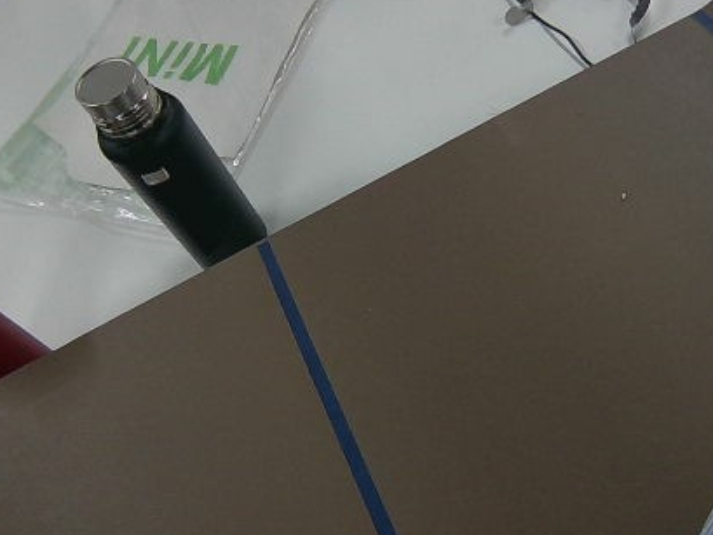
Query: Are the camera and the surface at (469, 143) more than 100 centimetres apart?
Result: nope
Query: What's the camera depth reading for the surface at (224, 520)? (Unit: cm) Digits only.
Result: 53.4
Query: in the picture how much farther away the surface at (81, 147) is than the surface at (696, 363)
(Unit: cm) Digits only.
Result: 42.1
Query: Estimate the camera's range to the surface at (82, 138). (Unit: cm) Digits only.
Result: 92.1
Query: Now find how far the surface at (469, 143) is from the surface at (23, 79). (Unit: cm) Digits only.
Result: 63.4
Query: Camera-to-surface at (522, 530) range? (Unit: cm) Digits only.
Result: 47.5
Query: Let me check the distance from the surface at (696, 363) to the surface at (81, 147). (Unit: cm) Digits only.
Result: 69.1
